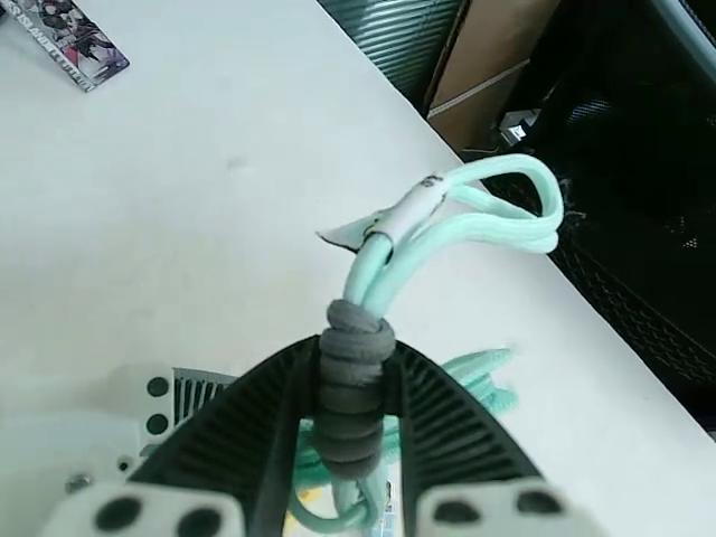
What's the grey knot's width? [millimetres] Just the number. 16
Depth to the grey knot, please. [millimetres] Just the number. 123
